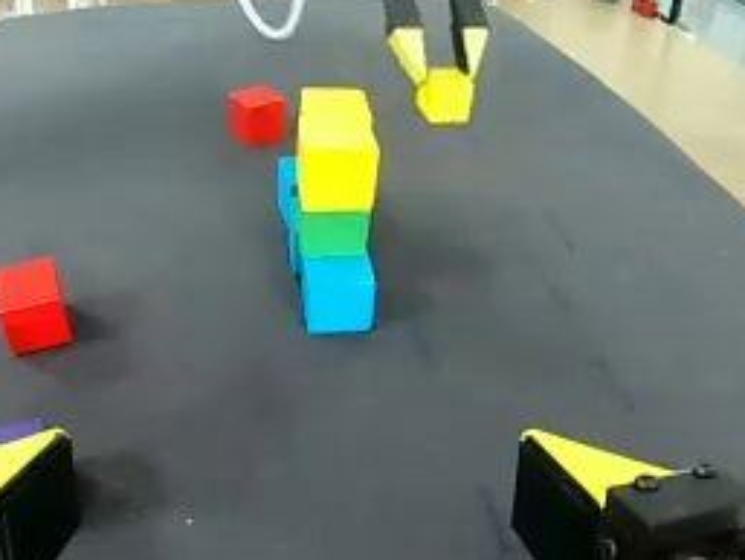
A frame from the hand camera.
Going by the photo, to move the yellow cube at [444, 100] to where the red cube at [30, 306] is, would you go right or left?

left

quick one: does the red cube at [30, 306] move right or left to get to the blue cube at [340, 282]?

right

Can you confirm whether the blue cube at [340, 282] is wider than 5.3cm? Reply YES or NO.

NO

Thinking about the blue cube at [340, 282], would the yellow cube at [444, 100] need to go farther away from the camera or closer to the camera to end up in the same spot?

closer

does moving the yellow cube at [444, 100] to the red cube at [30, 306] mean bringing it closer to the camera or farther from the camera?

closer

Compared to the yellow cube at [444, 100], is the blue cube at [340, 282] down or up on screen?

down

